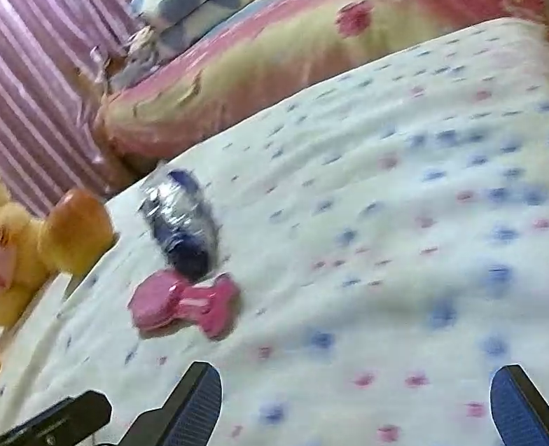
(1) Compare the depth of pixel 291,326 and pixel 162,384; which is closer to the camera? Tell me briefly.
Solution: I'd say pixel 291,326.
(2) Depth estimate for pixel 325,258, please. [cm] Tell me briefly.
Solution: Maybe 19.9 cm.
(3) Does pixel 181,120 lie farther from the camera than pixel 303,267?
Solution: yes
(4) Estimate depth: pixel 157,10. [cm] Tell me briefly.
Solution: Around 149.6 cm.
